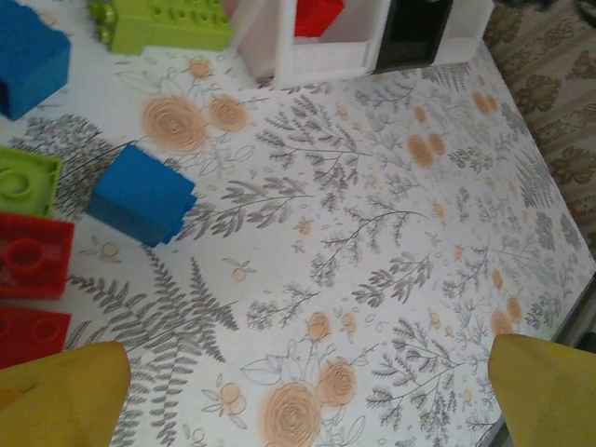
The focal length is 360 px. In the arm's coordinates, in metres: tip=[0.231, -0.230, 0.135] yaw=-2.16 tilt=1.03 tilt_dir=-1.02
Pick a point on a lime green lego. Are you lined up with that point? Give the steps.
Lime green lego: pixel (131, 25)
Going straight down, the gripper lands at: (173, 375)
Error right in the image ~ -0.059 m
Error up in the image ~ 0.183 m
Image right, in the arm's axes = (cos(yaw), sin(yaw)) = (cos(-2.16), sin(-2.16)) = (-0.556, -0.831)
Image up, in the arm's axes = (-sin(yaw), cos(yaw)) = (0.831, -0.556)
Move = error right * image right + error up * image up = -0.059 * (-0.556, -0.831) + 0.183 * (0.831, -0.556) = (0.185, -0.053) m
Goal = tip + move = (0.231, -0.230) + (0.185, -0.053) = (0.416, -0.283) m
Length of the move = sqrt(0.185**2 + (-0.053)**2) = 0.192 m
Lined up (within 0.02 m)? 0.192 >= 0.02, so no
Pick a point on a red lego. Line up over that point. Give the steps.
Red lego: pixel (35, 246)
Going straight down, the gripper lands at: (173, 375)
Error right in the image ~ -0.071 m
Error up in the image ~ 0.048 m
Image right, in the arm's axes = (cos(yaw), sin(yaw)) = (cos(-2.16), sin(-2.16)) = (-0.556, -0.831)
Image up, in the arm's axes = (-sin(yaw), cos(yaw)) = (0.831, -0.556)
Move = error right * image right + error up * image up = -0.071 * (-0.556, -0.831) + 0.048 * (0.831, -0.556) = (0.079, 0.032) m
Goal = tip + move = (0.231, -0.230) + (0.079, 0.032) = (0.310, -0.198) m
Length of the move = sqrt(0.079**2 + 0.032**2) = 0.085 m
Already lined up (within 0.02 m)? 0.085 >= 0.02, so no
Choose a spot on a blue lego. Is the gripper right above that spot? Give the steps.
Blue lego: pixel (33, 50)
Going straight down, the gripper lands at: (173, 375)
Error right in the image ~ -0.093 m
Error up in the image ~ 0.136 m
Image right, in the arm's axes = (cos(yaw), sin(yaw)) = (cos(-2.16), sin(-2.16)) = (-0.556, -0.831)
Image up, in the arm's axes = (-sin(yaw), cos(yaw)) = (0.831, -0.556)
Move = error right * image right + error up * image up = -0.093 * (-0.556, -0.831) + 0.136 * (0.831, -0.556) = (0.165, 0.002) m
Goal = tip + move = (0.231, -0.230) + (0.165, 0.002) = (0.396, -0.228) m
Length of the move = sqrt(0.165**2 + 0.002**2) = 0.165 m
Lined up (within 0.02 m)? 0.165 >= 0.02, so no
